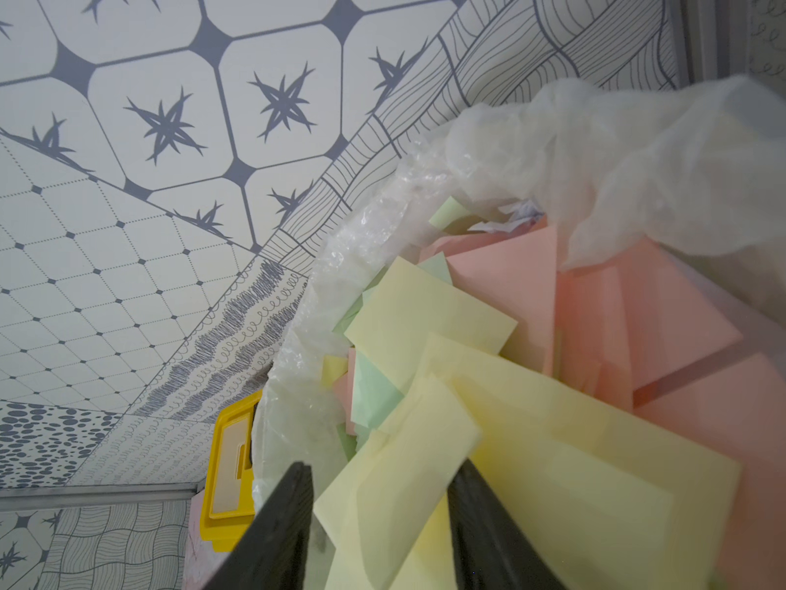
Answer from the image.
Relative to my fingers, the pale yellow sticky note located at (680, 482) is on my right.
